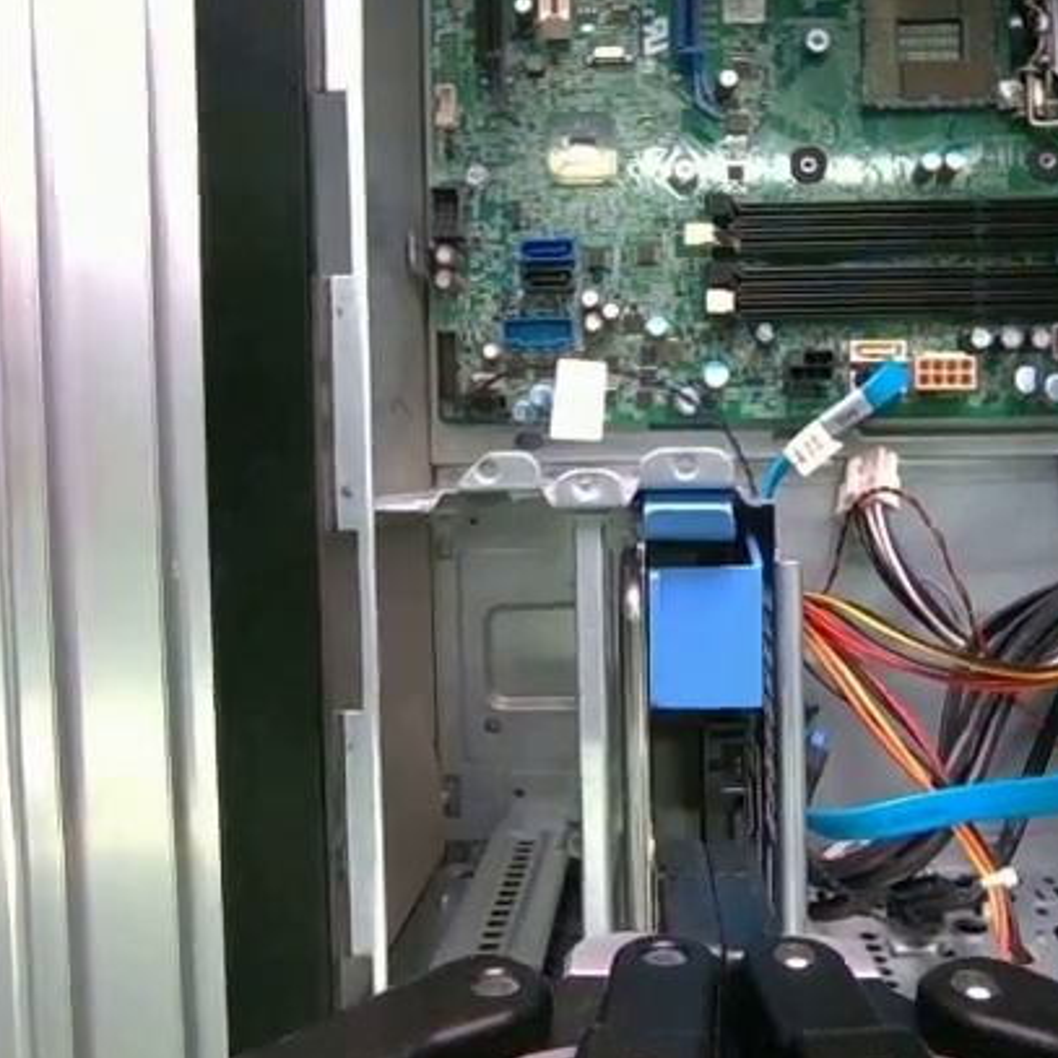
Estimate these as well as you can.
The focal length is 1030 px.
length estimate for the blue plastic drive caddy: 4.0 cm
